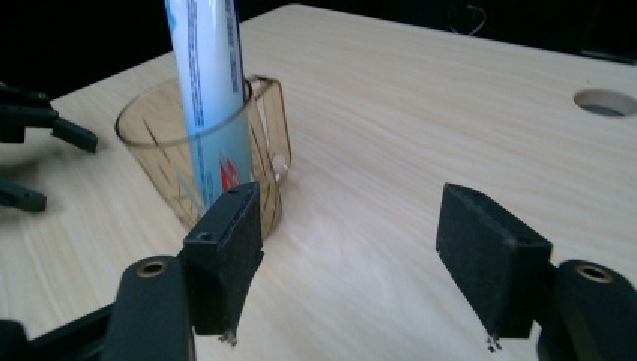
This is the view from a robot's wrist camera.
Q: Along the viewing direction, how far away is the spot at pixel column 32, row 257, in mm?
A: approx. 252 millimetres
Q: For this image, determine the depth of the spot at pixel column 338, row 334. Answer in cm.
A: approx. 18.3 centimetres
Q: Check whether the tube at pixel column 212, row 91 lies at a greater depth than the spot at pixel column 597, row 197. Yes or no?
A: no
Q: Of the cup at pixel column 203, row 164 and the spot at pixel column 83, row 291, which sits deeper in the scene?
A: the spot at pixel column 83, row 291
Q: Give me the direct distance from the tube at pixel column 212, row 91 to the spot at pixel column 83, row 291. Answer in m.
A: approx. 0.170 metres
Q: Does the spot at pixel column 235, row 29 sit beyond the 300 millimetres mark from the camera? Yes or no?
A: no
